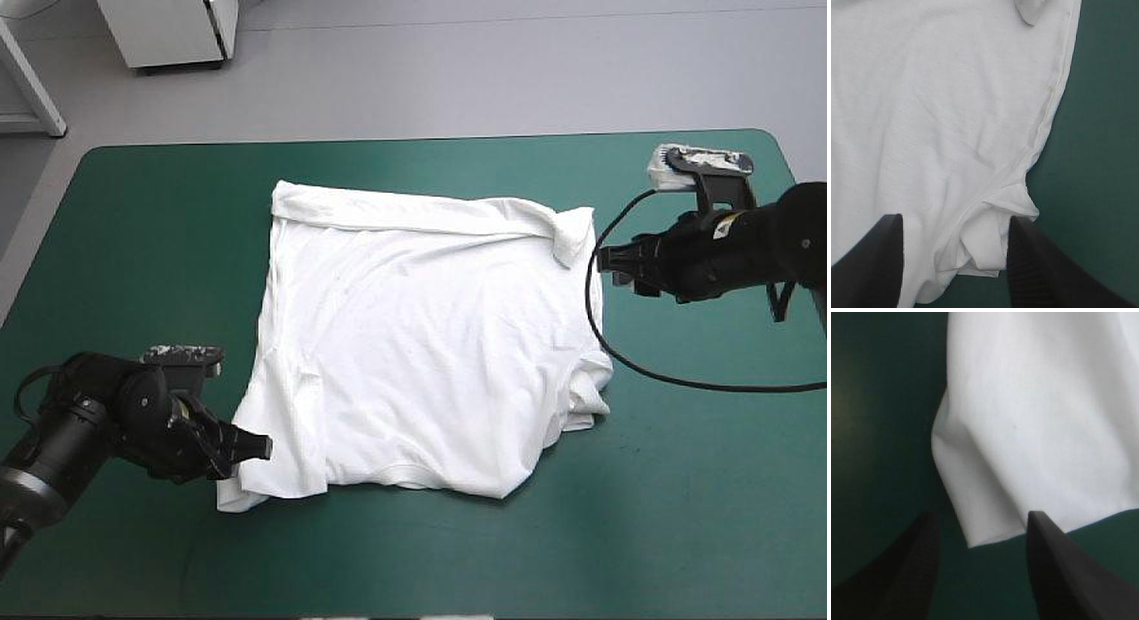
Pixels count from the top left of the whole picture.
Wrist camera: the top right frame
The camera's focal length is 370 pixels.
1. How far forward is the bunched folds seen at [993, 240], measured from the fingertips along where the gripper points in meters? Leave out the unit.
0.186
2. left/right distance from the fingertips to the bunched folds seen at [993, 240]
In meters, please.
0.037 right
